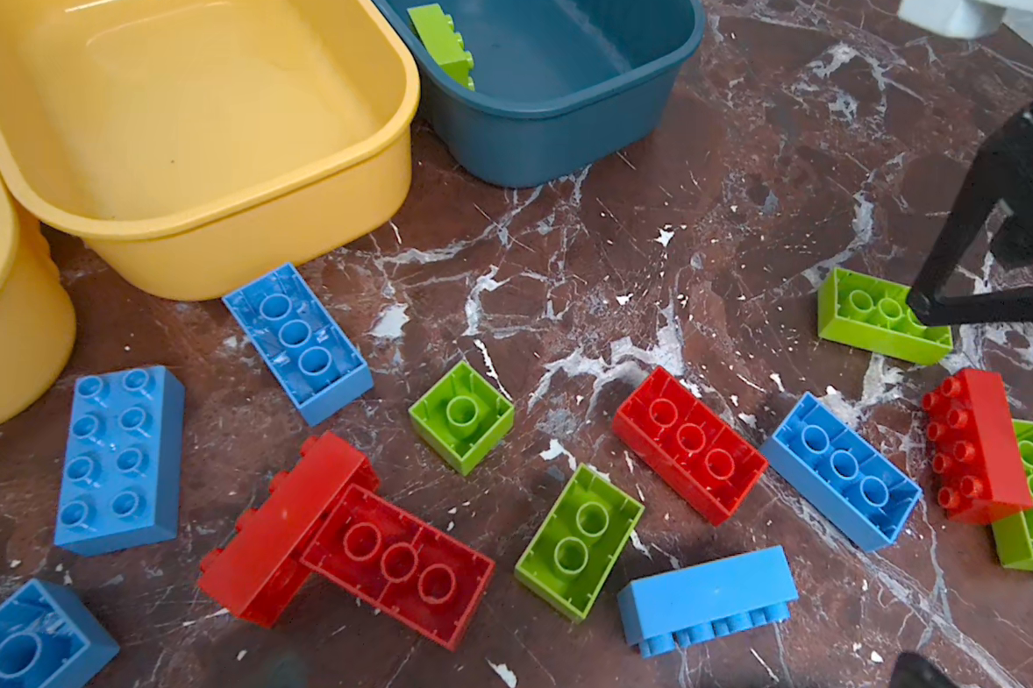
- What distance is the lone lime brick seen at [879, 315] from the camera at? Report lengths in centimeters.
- It's roughly 31.3 cm from the lens.
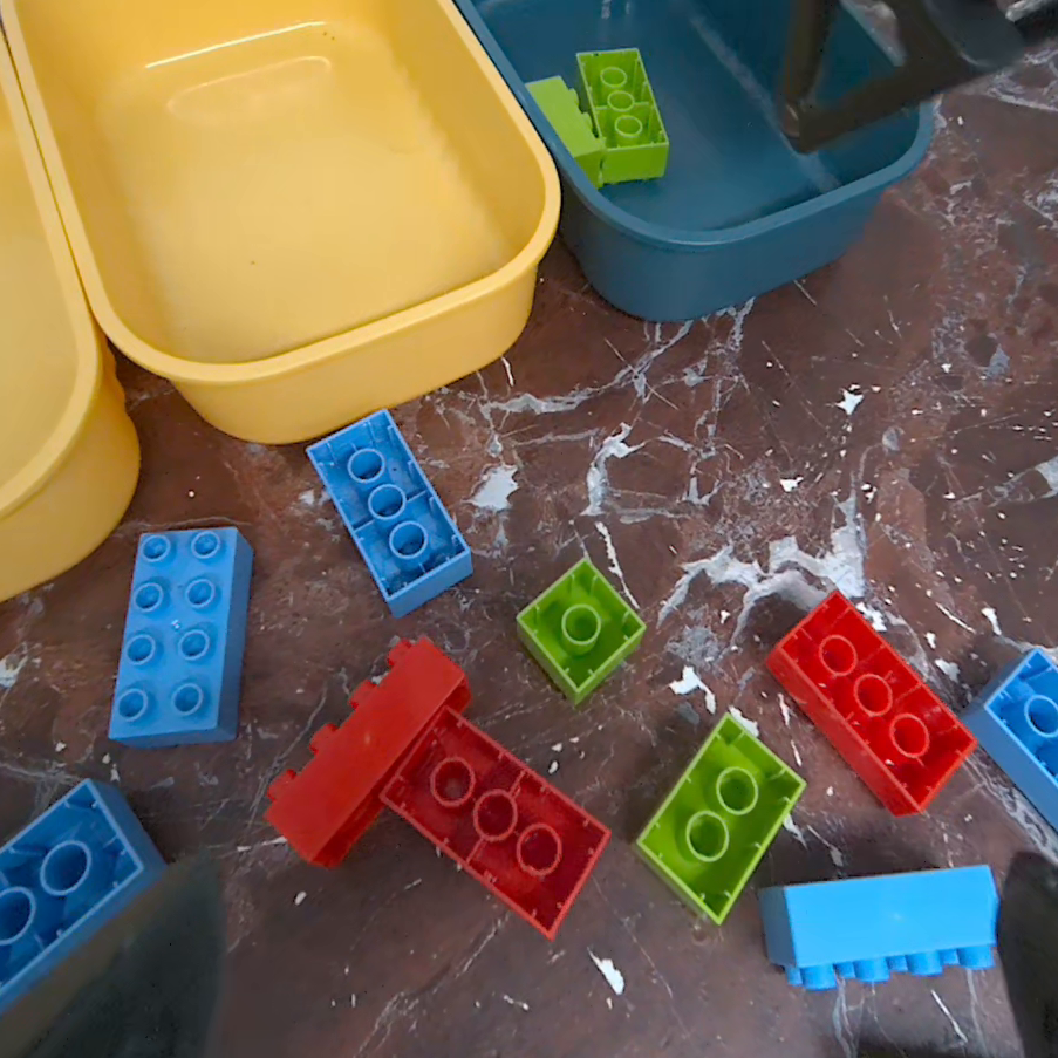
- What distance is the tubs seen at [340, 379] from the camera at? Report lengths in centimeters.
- It's roughly 27.3 cm from the lens.
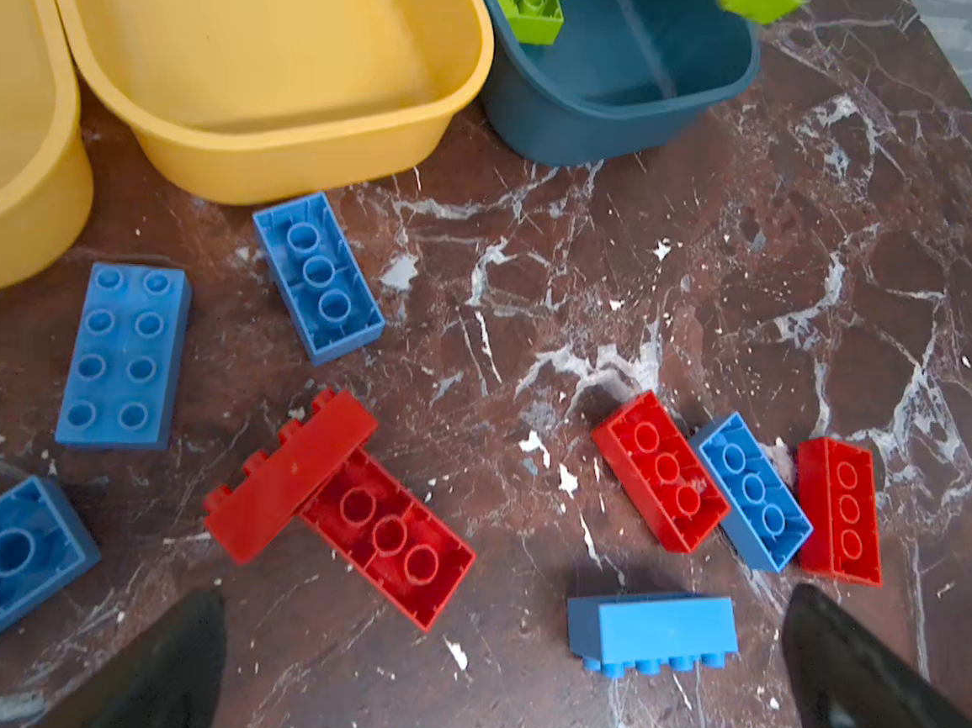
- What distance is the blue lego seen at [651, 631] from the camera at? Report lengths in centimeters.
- It's roughly 22.8 cm from the lens.
